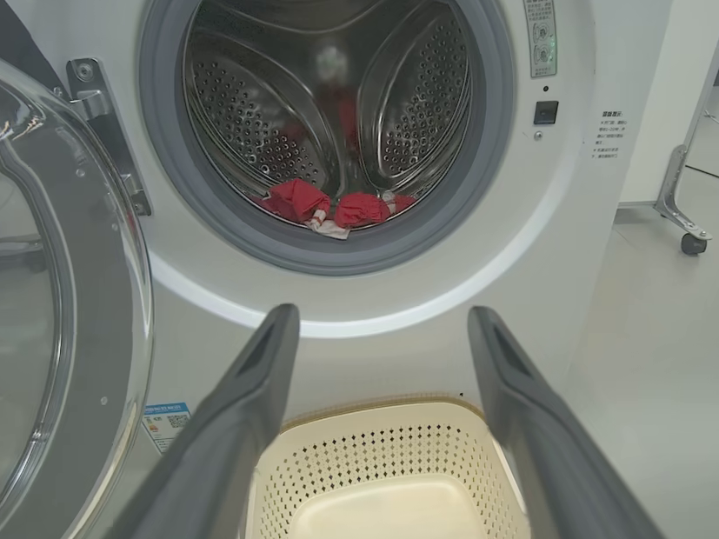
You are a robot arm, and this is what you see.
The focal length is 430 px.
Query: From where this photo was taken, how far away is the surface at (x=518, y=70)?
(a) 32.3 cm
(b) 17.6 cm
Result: (a)
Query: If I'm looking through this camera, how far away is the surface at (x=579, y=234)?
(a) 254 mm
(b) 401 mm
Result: (b)
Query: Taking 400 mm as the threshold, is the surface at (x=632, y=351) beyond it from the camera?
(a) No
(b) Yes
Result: (b)
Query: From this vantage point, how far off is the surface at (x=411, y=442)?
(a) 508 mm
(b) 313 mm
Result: (a)
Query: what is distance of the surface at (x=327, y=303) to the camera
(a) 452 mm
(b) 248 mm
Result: (a)
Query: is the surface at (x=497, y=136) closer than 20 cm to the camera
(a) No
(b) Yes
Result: (a)
